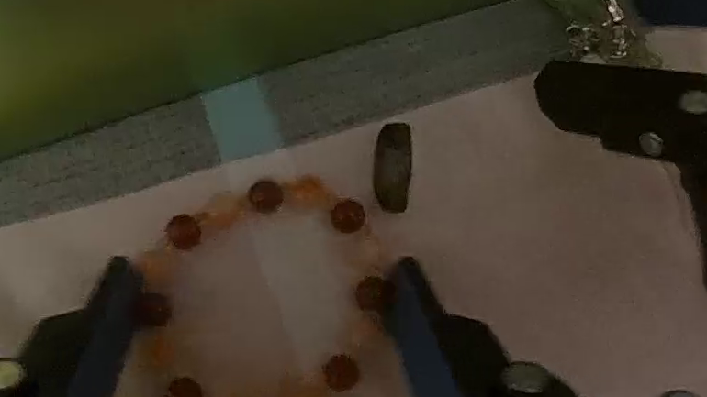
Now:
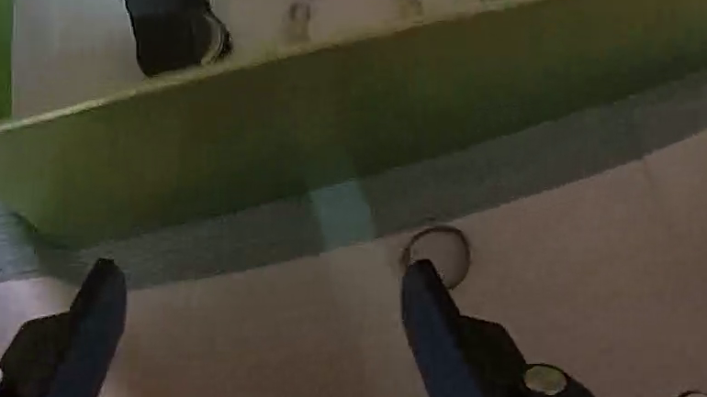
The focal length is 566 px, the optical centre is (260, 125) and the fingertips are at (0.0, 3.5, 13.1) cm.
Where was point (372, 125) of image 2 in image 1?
[271, 2]
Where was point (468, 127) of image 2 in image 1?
[385, 8]
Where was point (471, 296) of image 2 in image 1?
[405, 216]
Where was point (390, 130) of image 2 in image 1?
[294, 11]
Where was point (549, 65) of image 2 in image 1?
out of view
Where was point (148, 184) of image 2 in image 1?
[6, 90]
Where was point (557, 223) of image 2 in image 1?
[503, 122]
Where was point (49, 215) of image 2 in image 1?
out of view
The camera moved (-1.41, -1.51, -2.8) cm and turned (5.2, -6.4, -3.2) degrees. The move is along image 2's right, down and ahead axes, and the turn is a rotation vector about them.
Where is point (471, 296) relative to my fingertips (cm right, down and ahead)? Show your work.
In image 1: (405, 216)
Lens distortion: too large to triangulate
Estimated depth ~ 14.9 cm
Right of the camera ~ 6.0 cm
Down from the camera ~ 4.9 cm
From the fingertips = (right, down, depth) - fingertips = (6.0, 4.9, 14.9) - (0.0, 3.5, 13.1) = (6.0, 1.4, 1.8) cm
Would the fingertips close on that exact spot? no
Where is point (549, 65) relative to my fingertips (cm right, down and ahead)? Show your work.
In image 1: out of view, so can't triangulate
Estimated depth ~ 14.0 cm
Right of the camera ~ 7.9 cm
Down from the camera ~ -1.7 cm
From the fingertips = (right, down, depth) - fingertips = (7.9, -1.7, 14.0) - (0.0, 3.5, 13.1) = (7.9, -5.2, 0.9) cm
Would the fingertips close on that exact spot? no
